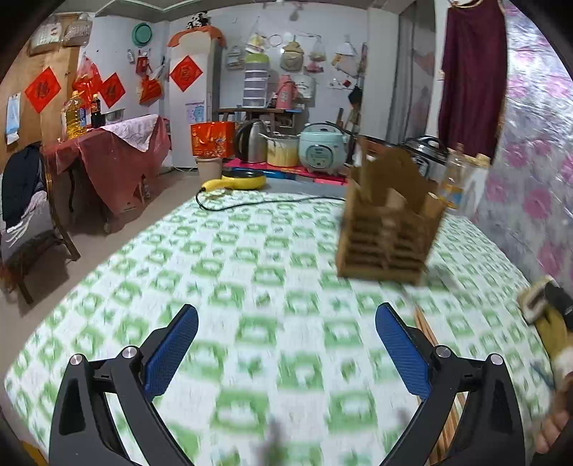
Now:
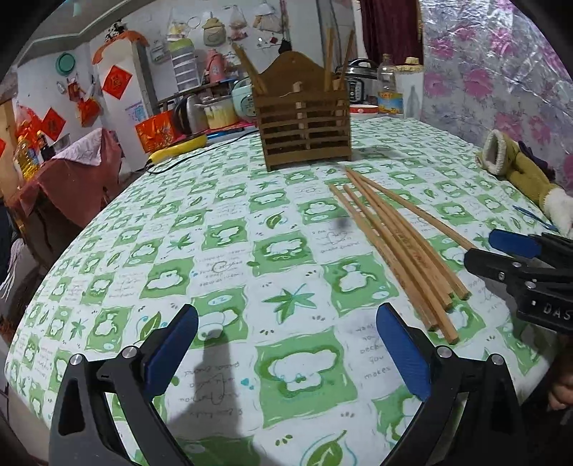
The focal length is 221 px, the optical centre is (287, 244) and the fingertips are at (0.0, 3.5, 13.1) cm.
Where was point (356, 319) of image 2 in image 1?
out of view
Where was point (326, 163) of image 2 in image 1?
[394, 286]
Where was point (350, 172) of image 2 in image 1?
[416, 310]
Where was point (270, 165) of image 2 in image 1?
[343, 273]
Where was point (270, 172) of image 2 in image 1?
[342, 284]
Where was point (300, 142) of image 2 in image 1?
[379, 260]
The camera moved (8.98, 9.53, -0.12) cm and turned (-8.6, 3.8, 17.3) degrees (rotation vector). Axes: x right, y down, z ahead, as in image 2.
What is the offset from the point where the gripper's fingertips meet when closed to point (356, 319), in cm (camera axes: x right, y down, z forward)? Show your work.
Same point in image 1: out of view, so can't triangulate
Estimated depth ≈ 11.5 cm
Right of the camera ≈ 3.9 cm
Down from the camera ≈ 4.2 cm
Offset = (right, down, depth) - fingertips = (3.9, 4.2, 11.5) - (0.0, 3.5, 13.1) = (3.9, 0.7, -1.6) cm
Would closing now pinch that exact spot? maybe
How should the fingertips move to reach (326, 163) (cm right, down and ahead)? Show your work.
Same point in image 1: (394, 286)
Lens distortion: too large to triangulate
Estimated depth ≈ 32.6 cm
Right of the camera ≈ 6.0 cm
Down from the camera ≈ -12.6 cm
Offset = (right, down, depth) - fingertips = (6.0, -12.6, 32.6) - (0.0, 3.5, 13.1) = (6.0, -16.1, 19.5) cm
Would closing now pinch that exact spot? no
